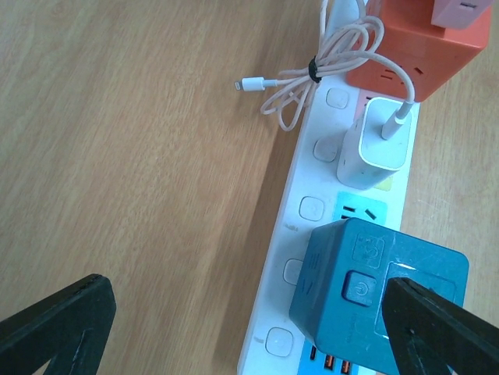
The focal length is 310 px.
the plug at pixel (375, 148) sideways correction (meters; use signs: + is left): -0.07
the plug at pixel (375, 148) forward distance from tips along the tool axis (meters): 0.09
